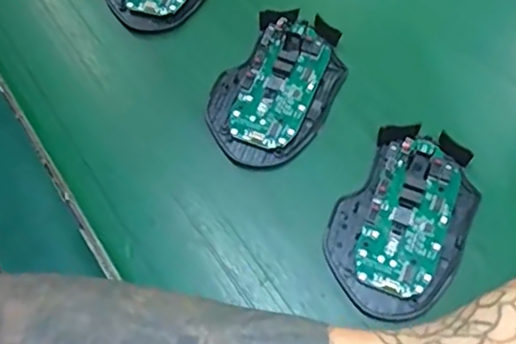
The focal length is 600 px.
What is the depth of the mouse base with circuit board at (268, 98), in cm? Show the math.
Opposite edges: (322, 19), (230, 160)
Actual size ≈ 11.2 cm
Size in pixels = √((322 − 230)² + (160 − 19)²) = 168 px
Depth = focal length × actual size ÷ size in pixels = 600 × 11.2 ÷ 168 = 40.0 cm
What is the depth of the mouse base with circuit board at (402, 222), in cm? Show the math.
Opposite edges: (456, 141), (358, 310)
Actual size ≈ 11.4 cm
Size in pixels = √((456 − 358)² + (310 − 141)²) = 195 px
Depth = focal length × actual size ÷ size in pixels = 600 × 11.4 ÷ 195 = 35.1 cm
